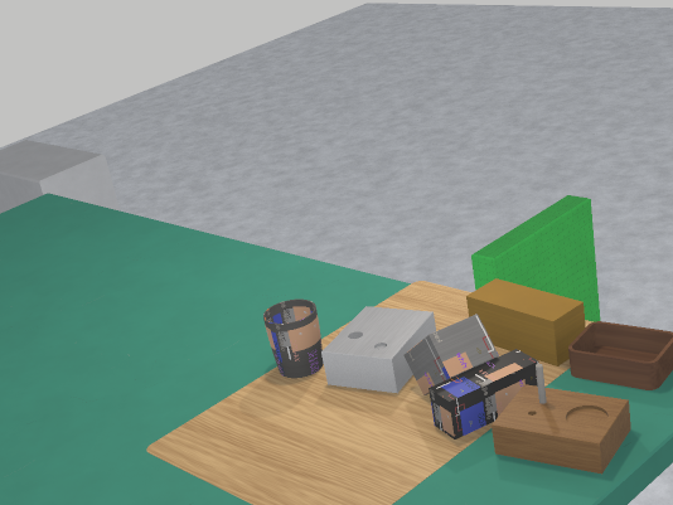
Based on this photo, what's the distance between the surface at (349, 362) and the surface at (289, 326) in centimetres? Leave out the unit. 7.4
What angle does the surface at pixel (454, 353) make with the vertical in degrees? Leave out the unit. 38
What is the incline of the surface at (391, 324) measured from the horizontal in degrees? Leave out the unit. 0
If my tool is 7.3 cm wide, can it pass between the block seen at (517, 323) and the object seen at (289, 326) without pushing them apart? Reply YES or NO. YES.
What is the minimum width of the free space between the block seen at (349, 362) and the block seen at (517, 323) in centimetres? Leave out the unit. 3.6
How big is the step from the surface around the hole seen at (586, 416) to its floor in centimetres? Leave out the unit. 0.3
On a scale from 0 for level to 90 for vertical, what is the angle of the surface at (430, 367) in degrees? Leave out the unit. 90
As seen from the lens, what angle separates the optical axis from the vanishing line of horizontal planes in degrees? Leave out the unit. 23
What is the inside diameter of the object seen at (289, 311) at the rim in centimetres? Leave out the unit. 5.3
